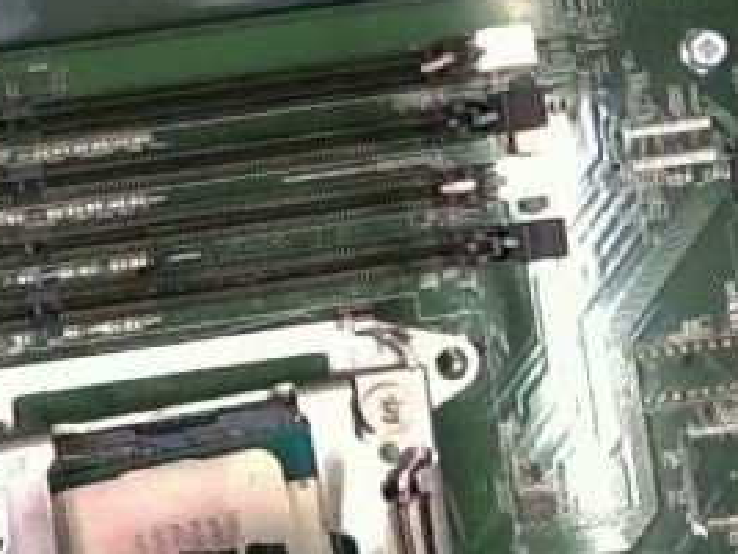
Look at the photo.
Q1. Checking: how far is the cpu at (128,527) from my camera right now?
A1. 6.8 in.

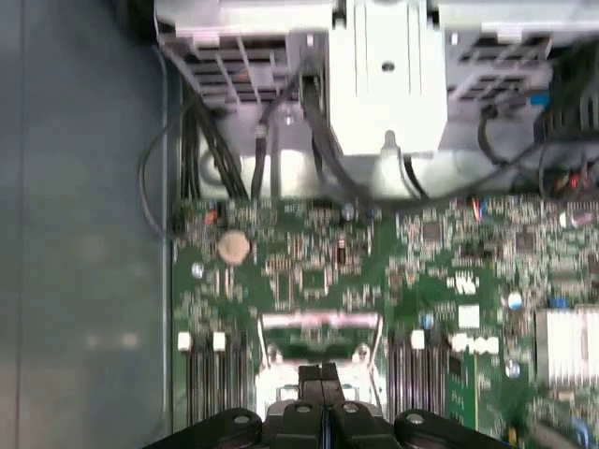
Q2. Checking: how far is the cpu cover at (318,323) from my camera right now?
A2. 9.1 in.

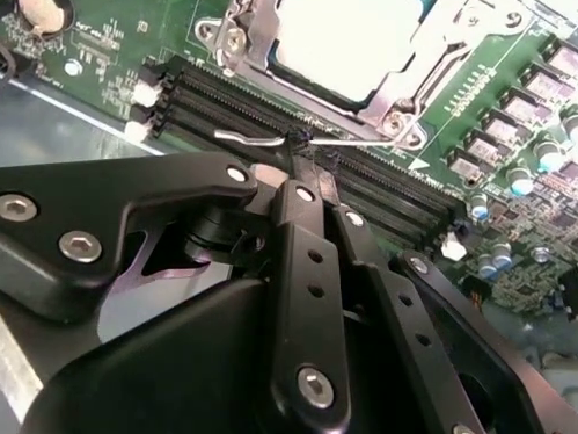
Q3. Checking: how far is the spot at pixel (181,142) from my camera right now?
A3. 8.4 in.

